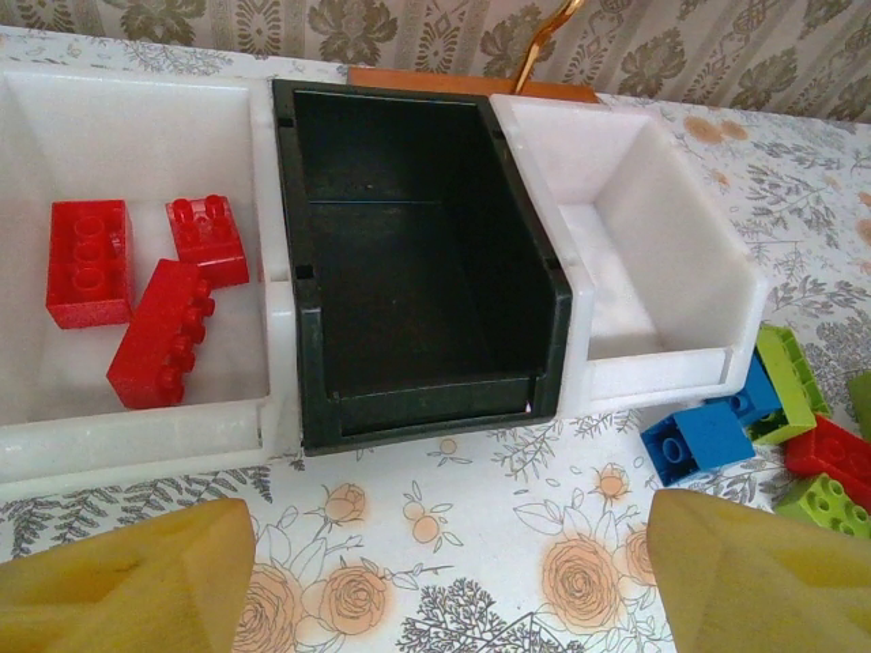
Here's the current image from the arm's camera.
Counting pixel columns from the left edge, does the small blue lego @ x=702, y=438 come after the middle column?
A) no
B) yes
B
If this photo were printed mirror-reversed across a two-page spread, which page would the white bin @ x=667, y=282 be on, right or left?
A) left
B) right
A
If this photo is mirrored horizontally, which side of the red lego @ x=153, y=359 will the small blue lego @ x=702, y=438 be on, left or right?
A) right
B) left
B
